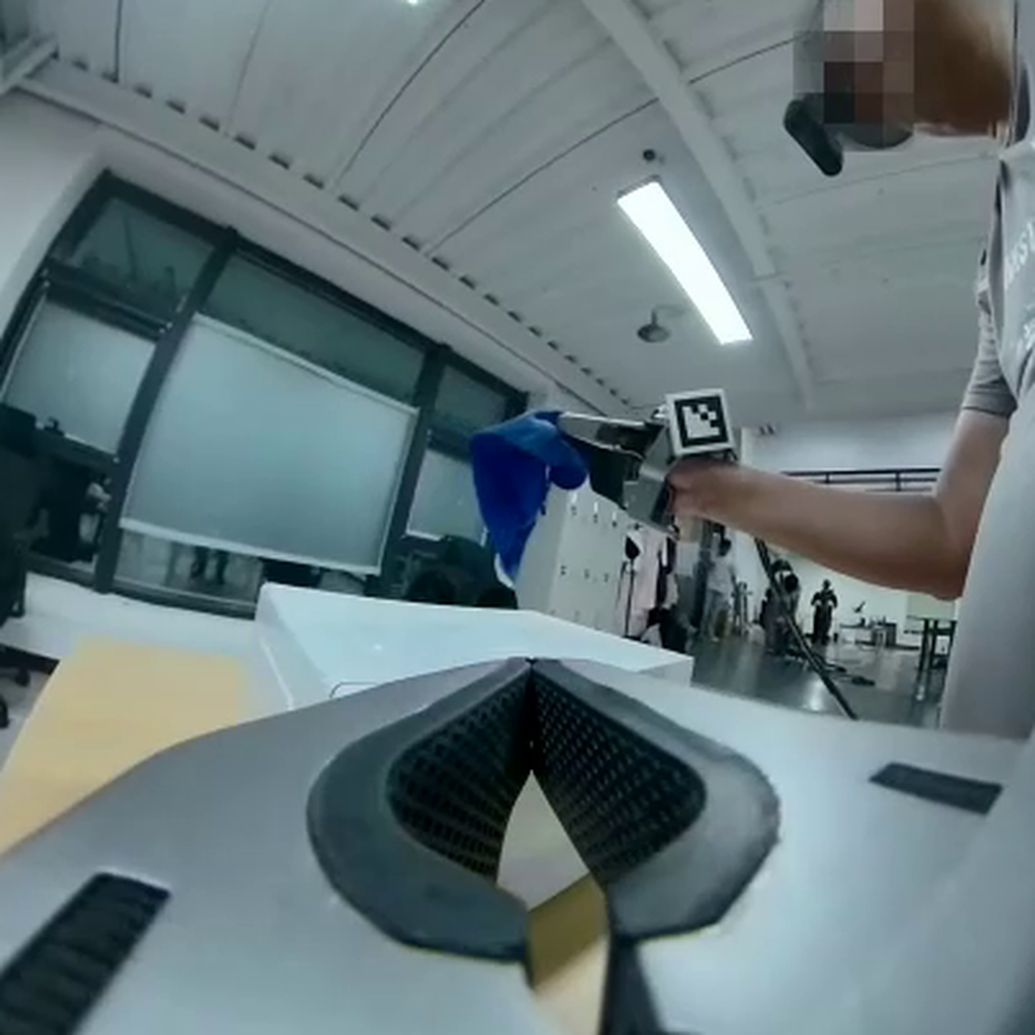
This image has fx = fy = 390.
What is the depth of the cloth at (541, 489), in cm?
46.6
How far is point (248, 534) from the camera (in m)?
2.10
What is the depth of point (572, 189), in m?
1.78
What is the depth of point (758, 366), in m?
2.99
